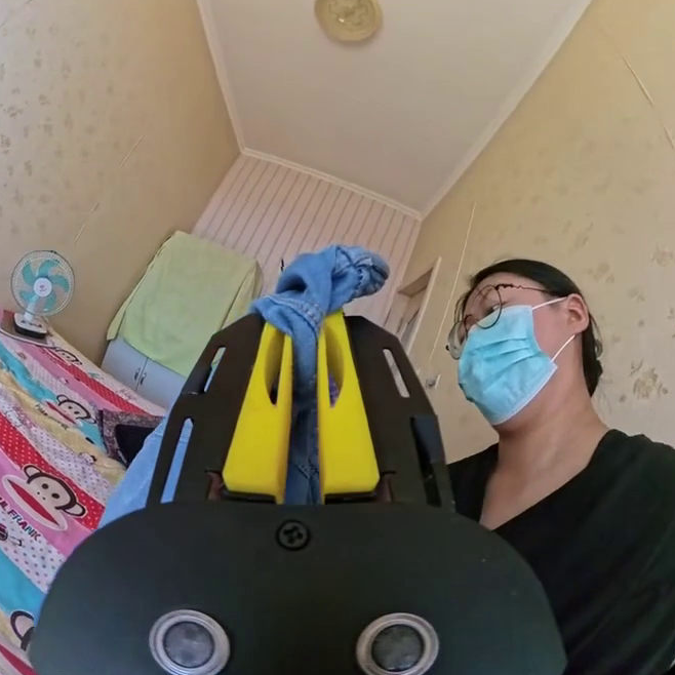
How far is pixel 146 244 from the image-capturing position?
1.889 metres

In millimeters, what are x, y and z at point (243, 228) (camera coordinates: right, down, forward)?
(-881, -1033, 2517)

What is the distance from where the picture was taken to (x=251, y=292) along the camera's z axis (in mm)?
2230

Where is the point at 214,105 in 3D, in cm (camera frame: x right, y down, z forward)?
(-97.0, -190.5, 174.7)

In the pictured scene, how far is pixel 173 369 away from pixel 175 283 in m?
0.682

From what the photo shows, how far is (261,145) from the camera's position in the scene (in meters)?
2.412

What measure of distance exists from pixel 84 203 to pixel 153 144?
650 millimetres

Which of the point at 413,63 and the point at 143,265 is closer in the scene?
the point at 413,63

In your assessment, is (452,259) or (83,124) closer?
(83,124)

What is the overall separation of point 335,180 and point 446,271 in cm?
164.2

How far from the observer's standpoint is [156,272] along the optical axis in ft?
6.537

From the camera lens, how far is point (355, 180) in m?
2.611

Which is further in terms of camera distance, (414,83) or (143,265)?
(143,265)

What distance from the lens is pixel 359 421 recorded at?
79 mm

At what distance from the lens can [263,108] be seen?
189.8 centimetres

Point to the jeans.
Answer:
(317, 290)

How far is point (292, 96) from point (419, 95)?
973 mm

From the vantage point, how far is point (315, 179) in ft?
8.686
